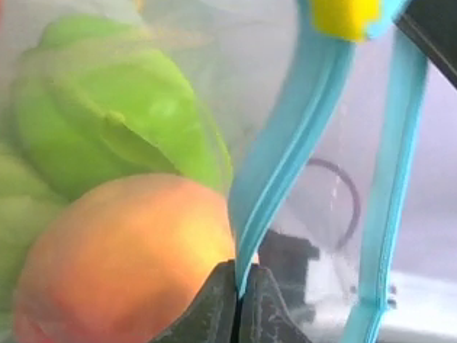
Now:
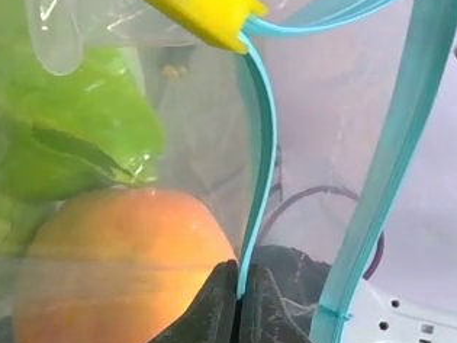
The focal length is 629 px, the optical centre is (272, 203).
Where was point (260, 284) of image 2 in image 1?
on the gripper
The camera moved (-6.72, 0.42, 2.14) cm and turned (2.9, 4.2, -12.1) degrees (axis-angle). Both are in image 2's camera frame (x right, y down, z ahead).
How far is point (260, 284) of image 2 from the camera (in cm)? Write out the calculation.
Same point in image 1: it moves with the camera, so can't triangulate
Estimated depth ~ 12.5 cm
